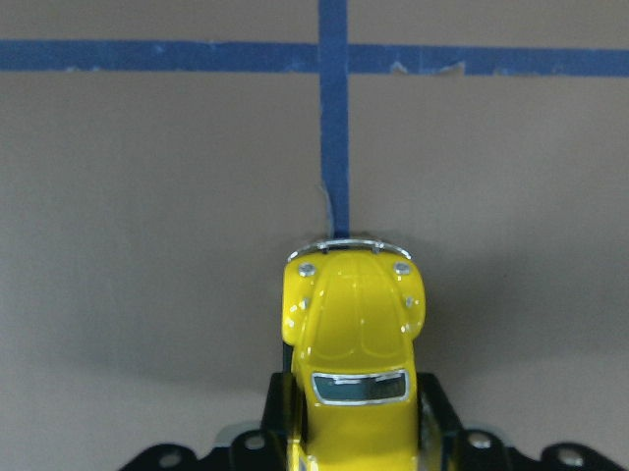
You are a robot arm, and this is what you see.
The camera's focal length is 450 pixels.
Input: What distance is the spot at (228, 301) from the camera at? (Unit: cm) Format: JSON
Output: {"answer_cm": 16.4}
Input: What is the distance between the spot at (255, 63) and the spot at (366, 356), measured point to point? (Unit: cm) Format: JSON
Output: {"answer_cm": 10.3}
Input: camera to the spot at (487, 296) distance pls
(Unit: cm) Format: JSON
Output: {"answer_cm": 17.4}
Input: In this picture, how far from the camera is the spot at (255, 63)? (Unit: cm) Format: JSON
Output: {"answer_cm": 15.4}
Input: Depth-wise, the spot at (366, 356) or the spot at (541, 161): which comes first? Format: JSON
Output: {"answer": "spot at (366, 356)"}
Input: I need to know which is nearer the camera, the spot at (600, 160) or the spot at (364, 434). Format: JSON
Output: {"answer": "spot at (364, 434)"}
